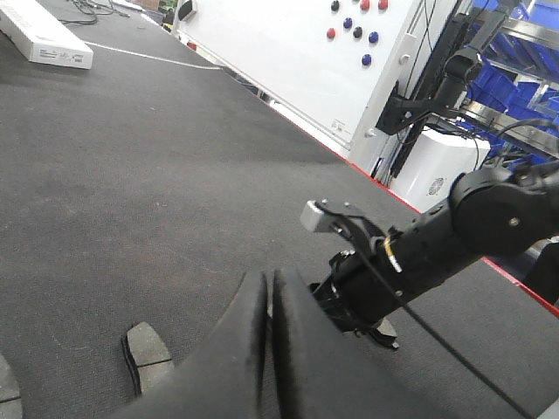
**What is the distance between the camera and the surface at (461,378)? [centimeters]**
Roughly 53.6 centimeters

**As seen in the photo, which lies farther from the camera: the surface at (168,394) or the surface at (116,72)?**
The surface at (116,72)

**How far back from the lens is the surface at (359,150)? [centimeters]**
Roughly 123.6 centimeters

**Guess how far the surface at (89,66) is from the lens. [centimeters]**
Roughly 106.2 centimeters

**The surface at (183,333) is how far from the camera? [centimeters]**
Roughly 44.1 centimeters

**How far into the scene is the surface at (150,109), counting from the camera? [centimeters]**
Roughly 97.4 centimeters

